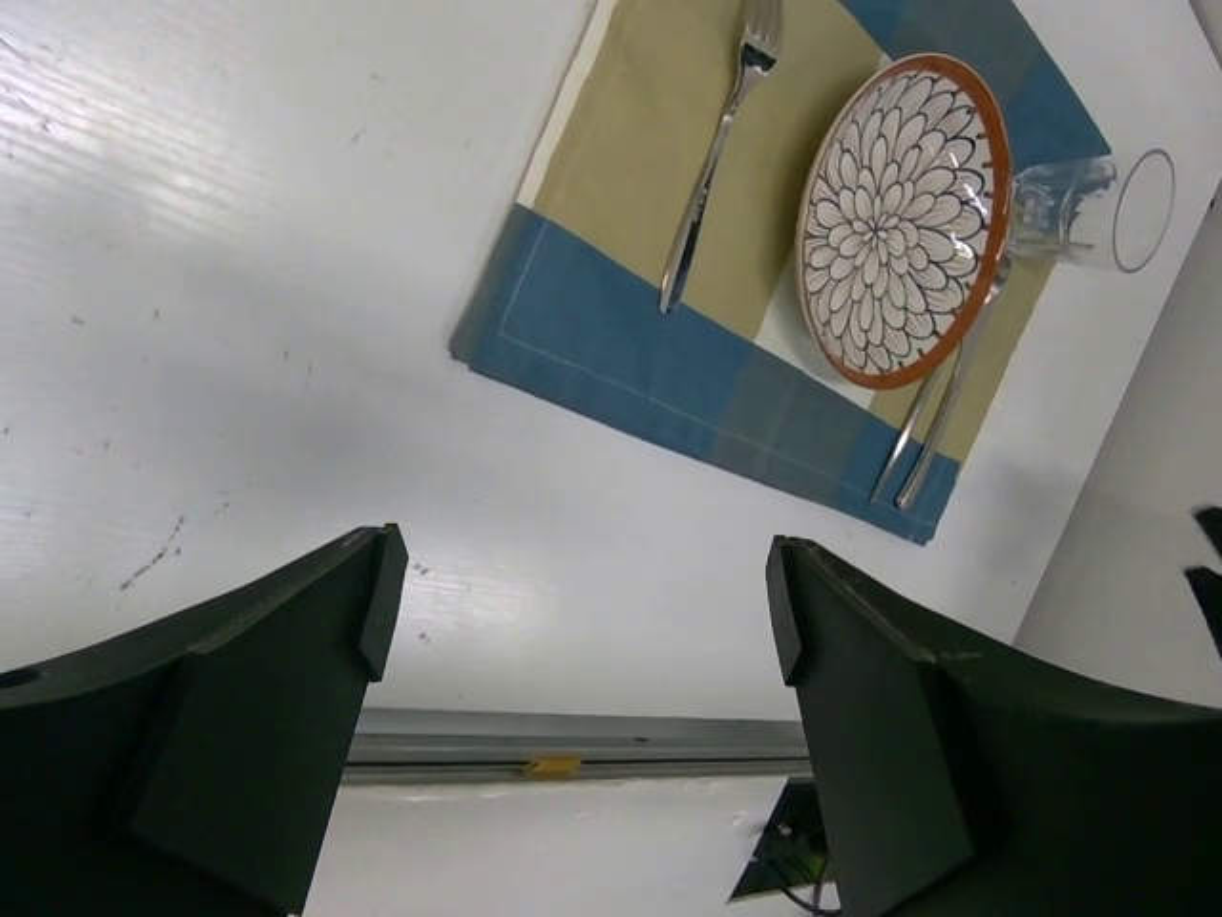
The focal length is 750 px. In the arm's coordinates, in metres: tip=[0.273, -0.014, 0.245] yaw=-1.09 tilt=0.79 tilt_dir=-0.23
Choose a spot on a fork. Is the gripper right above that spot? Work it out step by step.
Fork: pixel (760, 65)
Going straight down, the gripper lands at: (312, 367)
Offset right in the picture ≈ 0.249 m
Offset up in the picture ≈ 0.145 m
Picture right, in the arm's axes = (cos(yaw), sin(yaw)) = (cos(-1.09), sin(-1.09)) = (0.462, -0.887)
Picture up, in the arm's axes = (-sin(yaw), cos(yaw)) = (0.887, 0.462)
Move = offset right * picture right + offset up * picture up = 0.249 * (0.462, -0.887) + 0.145 * (0.887, 0.462) = (0.244, -0.154) m
Target = tip + move = (0.273, -0.014) + (0.244, -0.154) = (0.517, -0.168) m
Distance to move = sqrt(0.244^2 + (-0.154)^2) = 0.289 m
Lined up (within 0.02 m)? 0.289 >= 0.02, so no
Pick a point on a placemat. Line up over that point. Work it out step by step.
Placemat: pixel (722, 381)
Going straight down, the gripper lands at: (312, 367)
Offset right in the picture ≈ 0.242 m
Offset up in the picture ≈ -0.033 m
Picture right, in the arm's axes = (cos(yaw), sin(yaw)) = (cos(-1.09), sin(-1.09)) = (0.462, -0.887)
Picture up, in the arm's axes = (-sin(yaw), cos(yaw)) = (0.887, 0.462)
Move = offset right * picture right + offset up * picture up = 0.242 * (0.462, -0.887) + (-0.033) * (0.887, 0.462) = (0.083, -0.230) m
Target = tip + move = (0.273, -0.014) + (0.083, -0.230) = (0.356, -0.244) m
Distance to move = sqrt(0.083^2 + (-0.230)^2) = 0.245 m
Lined up before moving (within 0.02 m)? 0.245 >= 0.02, so no
